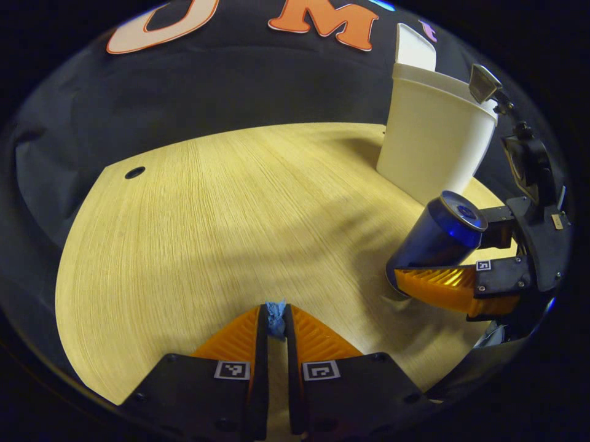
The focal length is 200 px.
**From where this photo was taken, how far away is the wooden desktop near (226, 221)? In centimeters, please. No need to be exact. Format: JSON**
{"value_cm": 28}

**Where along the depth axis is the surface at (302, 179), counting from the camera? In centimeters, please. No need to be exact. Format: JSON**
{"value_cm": 36}

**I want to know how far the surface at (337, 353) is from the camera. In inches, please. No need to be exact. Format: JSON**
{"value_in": 3}

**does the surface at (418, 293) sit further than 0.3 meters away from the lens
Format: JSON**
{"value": false}

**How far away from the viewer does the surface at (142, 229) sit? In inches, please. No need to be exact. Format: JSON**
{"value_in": 10}

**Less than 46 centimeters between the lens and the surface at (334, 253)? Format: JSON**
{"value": true}

